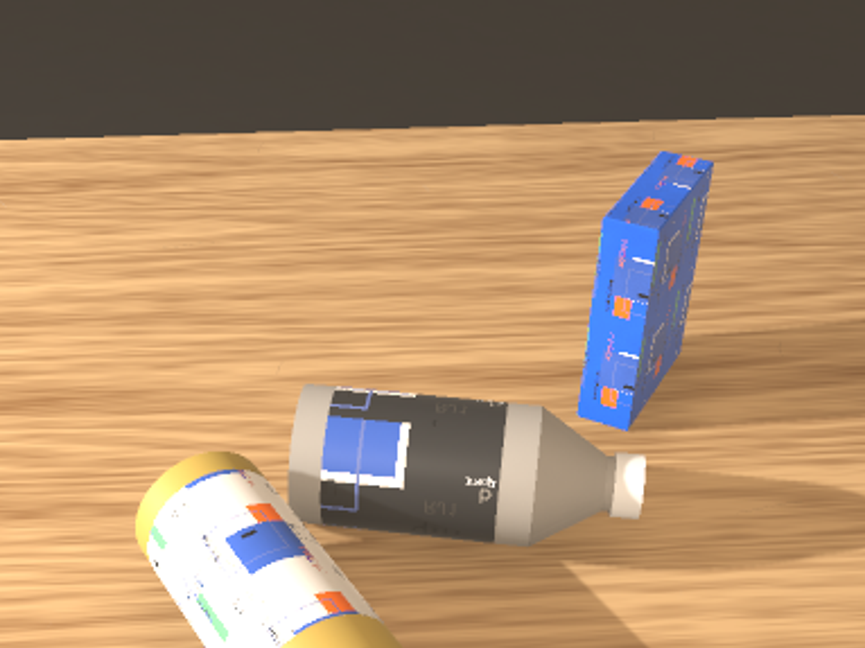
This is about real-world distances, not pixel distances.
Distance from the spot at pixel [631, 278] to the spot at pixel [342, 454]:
176 mm
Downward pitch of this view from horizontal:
32°
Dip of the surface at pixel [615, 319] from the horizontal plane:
90°
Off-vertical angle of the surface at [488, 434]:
68°
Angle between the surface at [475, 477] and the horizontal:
58°
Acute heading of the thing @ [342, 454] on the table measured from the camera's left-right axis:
6°
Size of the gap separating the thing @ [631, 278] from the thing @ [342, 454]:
69 mm
